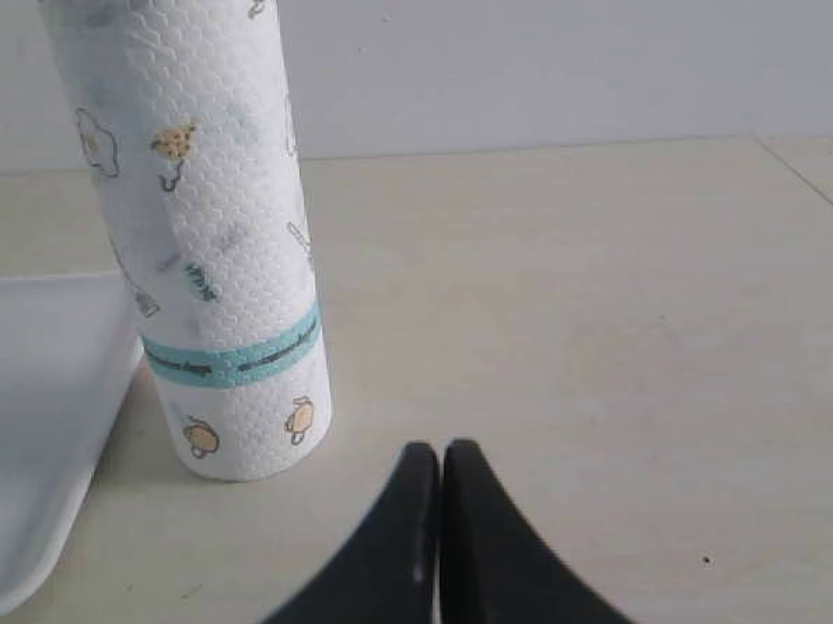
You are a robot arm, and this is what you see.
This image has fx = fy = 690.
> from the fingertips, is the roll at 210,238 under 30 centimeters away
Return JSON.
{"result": true}
